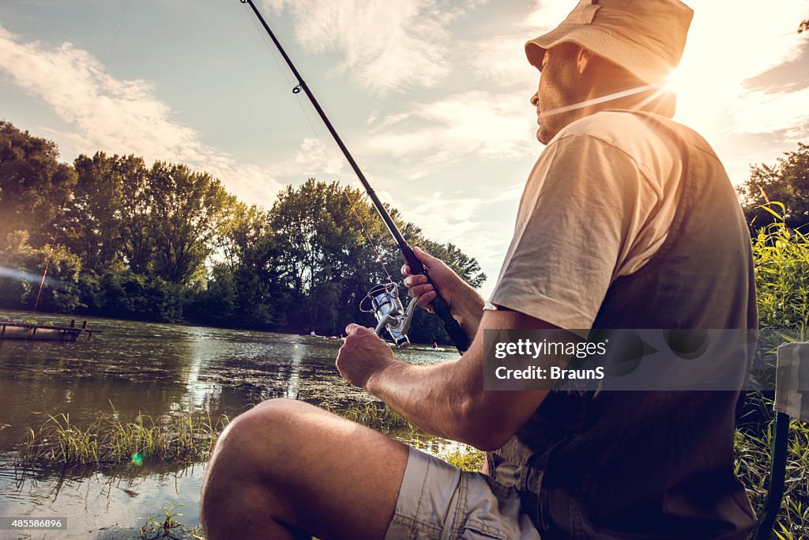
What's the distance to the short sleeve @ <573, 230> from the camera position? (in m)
0.895 m
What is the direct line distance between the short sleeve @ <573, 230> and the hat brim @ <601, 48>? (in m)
0.438 m
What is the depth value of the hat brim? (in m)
1.162 m
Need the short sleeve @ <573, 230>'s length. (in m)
0.253 m
